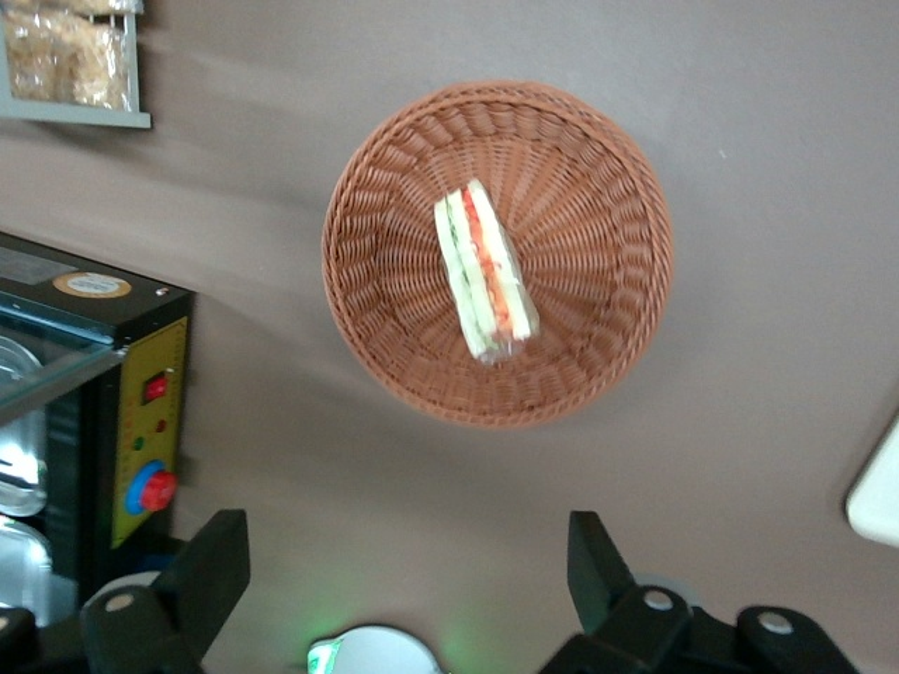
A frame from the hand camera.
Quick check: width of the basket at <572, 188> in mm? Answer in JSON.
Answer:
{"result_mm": 288}
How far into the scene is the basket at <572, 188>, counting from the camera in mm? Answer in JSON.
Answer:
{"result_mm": 464}
